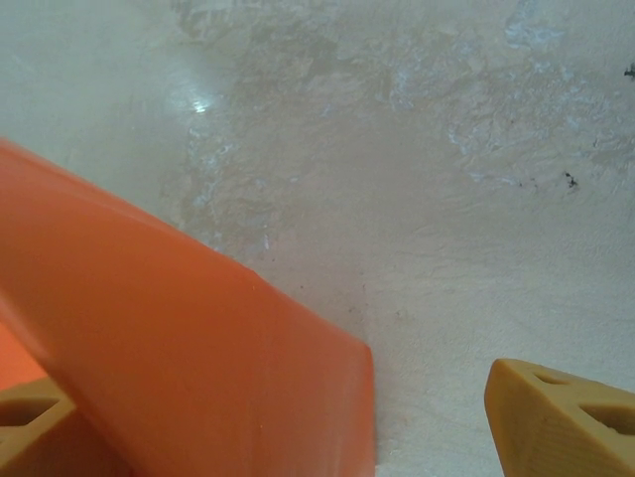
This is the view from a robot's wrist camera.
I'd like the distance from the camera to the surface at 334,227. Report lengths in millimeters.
249 mm
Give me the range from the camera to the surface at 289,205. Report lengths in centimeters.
26.2 cm
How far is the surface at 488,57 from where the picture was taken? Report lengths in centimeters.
24.4 cm
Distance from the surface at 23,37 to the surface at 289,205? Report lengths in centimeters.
36.4 cm
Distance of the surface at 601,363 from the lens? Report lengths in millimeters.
190 mm
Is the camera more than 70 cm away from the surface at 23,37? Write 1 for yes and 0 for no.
0
